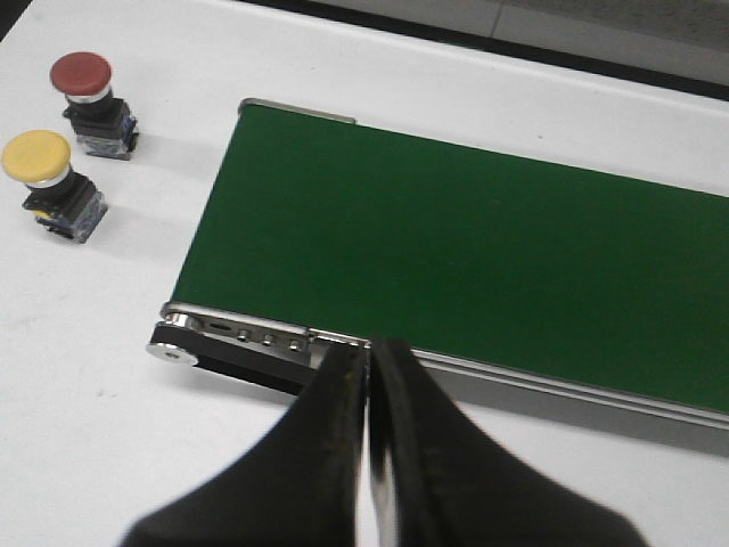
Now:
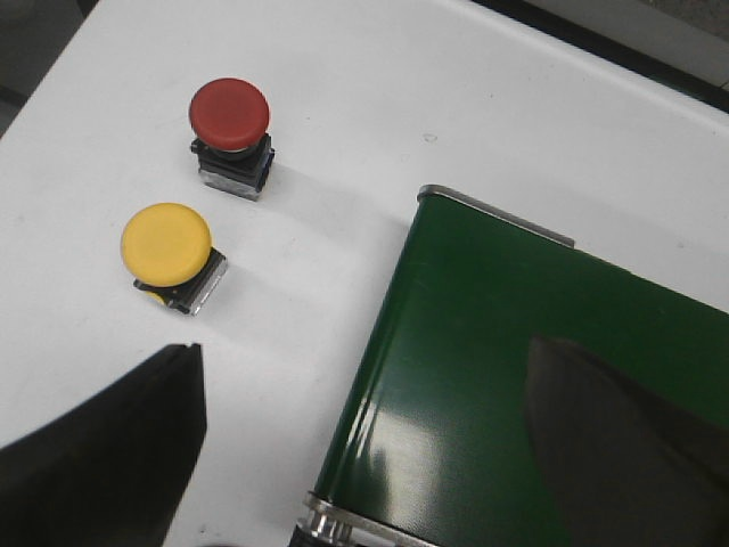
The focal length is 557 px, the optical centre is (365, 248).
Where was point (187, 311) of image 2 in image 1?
[71, 234]
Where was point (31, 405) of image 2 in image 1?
out of view
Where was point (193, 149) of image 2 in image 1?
[65, 116]
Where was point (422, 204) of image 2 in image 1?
[241, 114]
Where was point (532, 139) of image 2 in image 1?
[349, 90]
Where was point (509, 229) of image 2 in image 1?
[306, 118]
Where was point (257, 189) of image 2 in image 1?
[126, 147]
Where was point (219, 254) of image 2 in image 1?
[92, 184]
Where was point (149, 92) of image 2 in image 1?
[38, 101]
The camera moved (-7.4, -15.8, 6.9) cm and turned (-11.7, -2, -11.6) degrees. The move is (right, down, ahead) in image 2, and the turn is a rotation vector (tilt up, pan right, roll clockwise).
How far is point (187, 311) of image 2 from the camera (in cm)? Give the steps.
Same point in image 1: (71, 234)
Lens distortion: small
With the camera's turn undone = (71, 234) rotated by (11.7, 2, 11.6) degrees = (106, 61)
Shift in y = 61 - 311 = -250 px
Pixels from centre = 61 - 248 = -187 px
Depth = (focal length * move down - pixels from centre * move ahead) / shift = (557 * (-15.8) - (-187) * 6.9) / (-250) = (-8800.6 - (-1290.3)) / (-250) = -7510.3 / (-250) = 30.0 cm
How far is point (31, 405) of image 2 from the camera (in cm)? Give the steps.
Same point in image 1: out of view, so can't triangulate
Depth by eye: about 29.0 cm
